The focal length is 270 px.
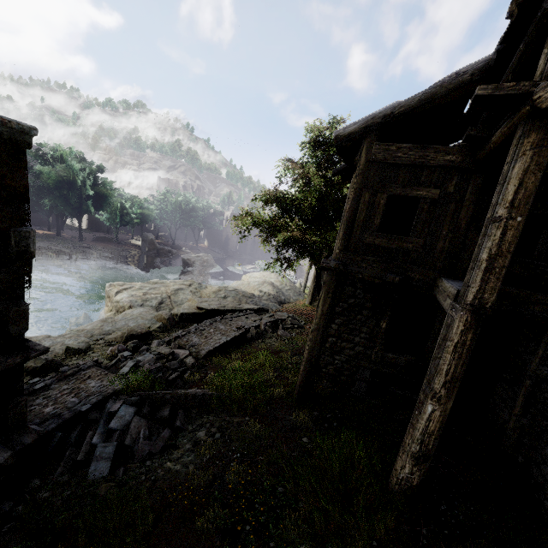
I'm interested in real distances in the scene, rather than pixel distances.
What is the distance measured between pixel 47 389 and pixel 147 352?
120 inches

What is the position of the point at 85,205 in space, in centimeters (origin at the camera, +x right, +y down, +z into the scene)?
(-2543, -928, 3691)

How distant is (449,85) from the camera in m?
5.72

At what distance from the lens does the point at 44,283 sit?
25.1 metres

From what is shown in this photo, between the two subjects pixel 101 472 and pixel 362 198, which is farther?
pixel 362 198

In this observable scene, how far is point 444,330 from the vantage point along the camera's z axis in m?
4.18

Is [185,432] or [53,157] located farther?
[53,157]

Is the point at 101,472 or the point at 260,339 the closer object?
the point at 101,472

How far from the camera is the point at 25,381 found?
27.1 feet

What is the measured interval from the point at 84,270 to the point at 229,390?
102 feet

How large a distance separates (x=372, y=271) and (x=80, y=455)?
24.2 feet

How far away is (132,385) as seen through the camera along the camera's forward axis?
7344mm

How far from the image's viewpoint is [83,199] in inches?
1459

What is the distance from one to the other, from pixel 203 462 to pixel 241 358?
222 inches

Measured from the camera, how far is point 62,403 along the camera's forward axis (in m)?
6.79

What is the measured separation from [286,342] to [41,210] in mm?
47575

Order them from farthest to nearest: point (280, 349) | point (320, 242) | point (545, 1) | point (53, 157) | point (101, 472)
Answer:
point (53, 157), point (320, 242), point (280, 349), point (101, 472), point (545, 1)

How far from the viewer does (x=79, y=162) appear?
121 ft

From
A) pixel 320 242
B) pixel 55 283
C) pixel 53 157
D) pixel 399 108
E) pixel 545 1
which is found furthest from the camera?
pixel 53 157

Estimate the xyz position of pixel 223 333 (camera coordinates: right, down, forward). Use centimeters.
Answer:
(-246, 287, 1322)

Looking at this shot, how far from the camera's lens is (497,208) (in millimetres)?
3727

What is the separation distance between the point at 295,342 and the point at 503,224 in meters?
11.3

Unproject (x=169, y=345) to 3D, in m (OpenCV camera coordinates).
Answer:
(-4.40, 3.00, 11.48)
